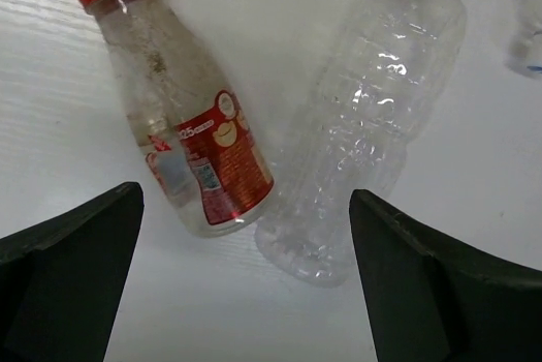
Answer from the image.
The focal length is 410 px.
Before grasping the bottle near (x=385, y=76), does the gripper need to go left?
Answer:
No.
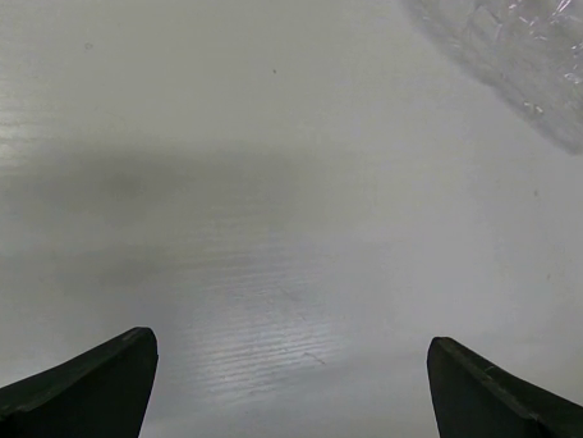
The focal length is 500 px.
Before grasping the bottle, does the gripper need to go left?
Answer:
No.
